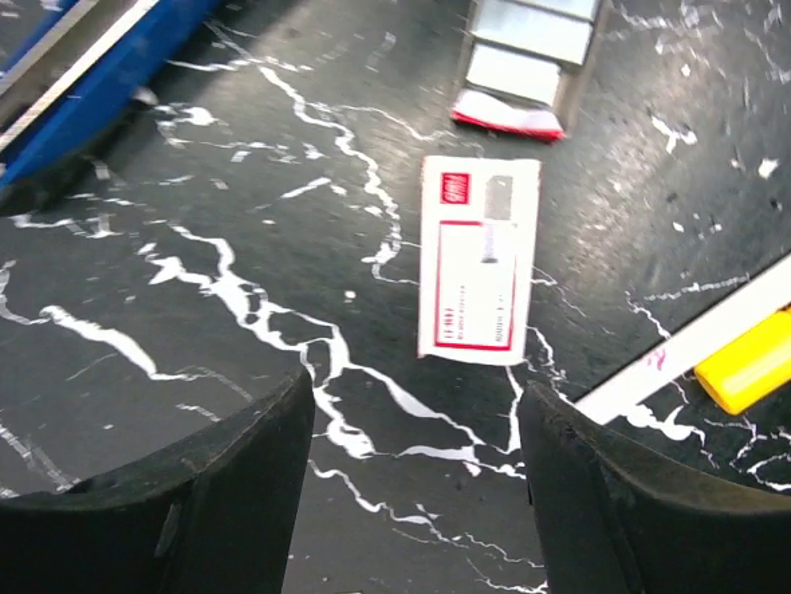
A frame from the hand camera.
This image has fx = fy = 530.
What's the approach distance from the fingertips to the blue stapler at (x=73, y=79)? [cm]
Approx. 7.9 centimetres
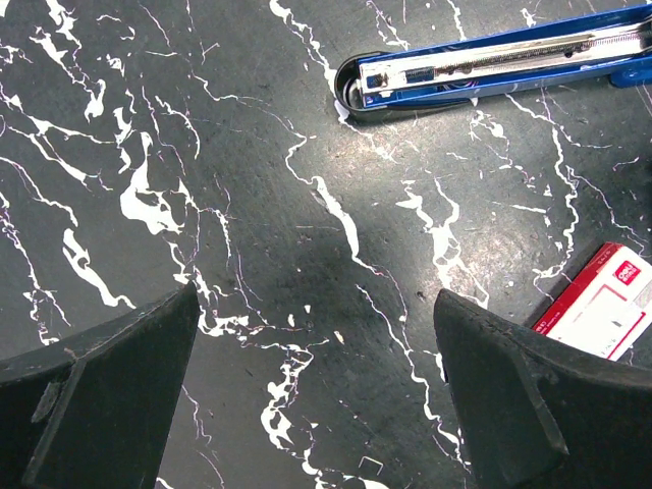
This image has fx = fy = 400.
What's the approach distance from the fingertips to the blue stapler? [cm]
Approx. 10.5 centimetres
